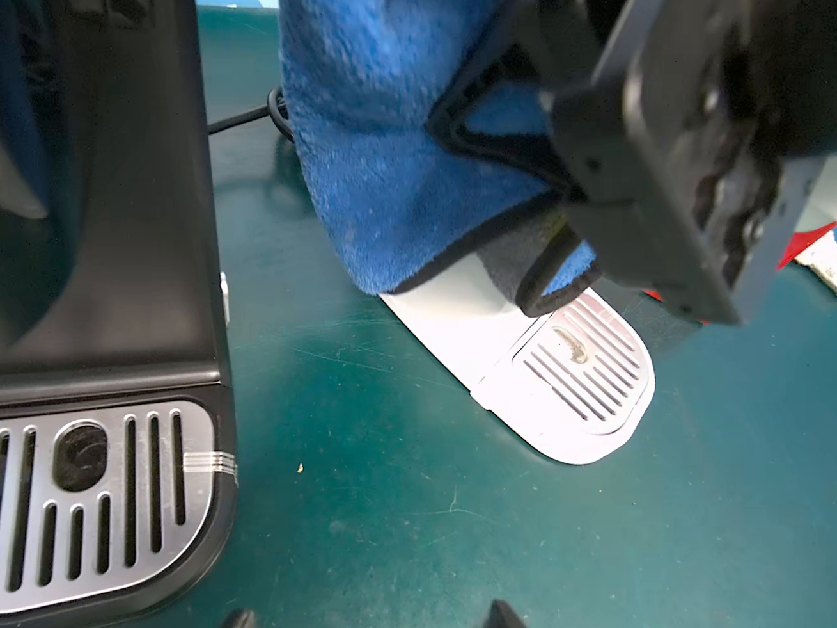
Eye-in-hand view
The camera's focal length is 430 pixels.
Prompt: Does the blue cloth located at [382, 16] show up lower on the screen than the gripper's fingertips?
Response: no

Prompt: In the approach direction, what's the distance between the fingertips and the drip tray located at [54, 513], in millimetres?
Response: 56 mm

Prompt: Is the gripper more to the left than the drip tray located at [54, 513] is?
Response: no

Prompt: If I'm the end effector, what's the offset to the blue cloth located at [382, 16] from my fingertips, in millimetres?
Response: right: 3 mm, up: 105 mm, forward: 49 mm

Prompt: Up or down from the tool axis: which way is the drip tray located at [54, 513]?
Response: down

